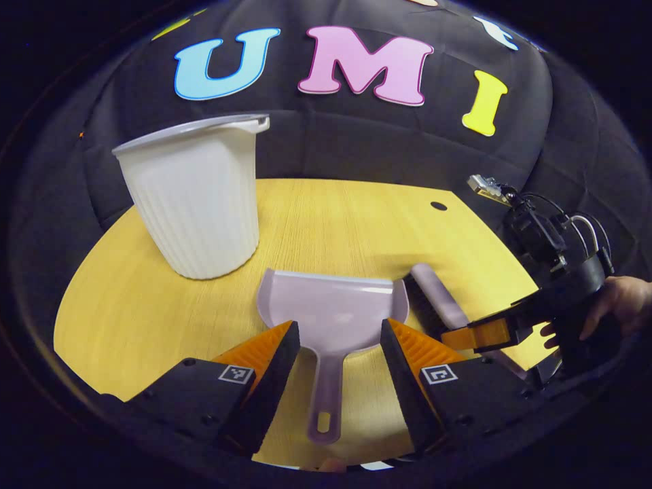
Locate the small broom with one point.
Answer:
(439,296)

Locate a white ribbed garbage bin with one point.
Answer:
[195,197]

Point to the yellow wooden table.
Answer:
(344, 217)

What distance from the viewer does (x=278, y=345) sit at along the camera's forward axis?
0.357 feet

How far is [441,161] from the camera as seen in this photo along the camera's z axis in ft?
1.860

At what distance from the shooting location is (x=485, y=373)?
0.184 feet

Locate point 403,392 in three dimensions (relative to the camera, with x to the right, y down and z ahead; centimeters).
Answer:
(3.7, 8.2, 7.8)

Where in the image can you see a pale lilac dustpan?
(334, 310)

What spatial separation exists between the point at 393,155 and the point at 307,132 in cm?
25.7

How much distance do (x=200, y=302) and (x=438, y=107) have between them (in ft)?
2.461

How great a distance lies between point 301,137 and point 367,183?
0.252 meters

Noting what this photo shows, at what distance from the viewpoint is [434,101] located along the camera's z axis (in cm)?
41.8

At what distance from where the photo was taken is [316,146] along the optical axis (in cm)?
53.4

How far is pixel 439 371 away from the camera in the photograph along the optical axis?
0.220 feet

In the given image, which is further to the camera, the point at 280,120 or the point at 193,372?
the point at 280,120

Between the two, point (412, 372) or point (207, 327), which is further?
point (207, 327)

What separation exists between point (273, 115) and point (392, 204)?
1.364 ft

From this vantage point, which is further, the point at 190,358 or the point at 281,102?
the point at 281,102

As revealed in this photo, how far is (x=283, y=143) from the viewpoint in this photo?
52.4 centimetres

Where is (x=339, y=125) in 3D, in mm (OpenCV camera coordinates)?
(32, -356, 491)

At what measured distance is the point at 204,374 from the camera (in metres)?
0.065
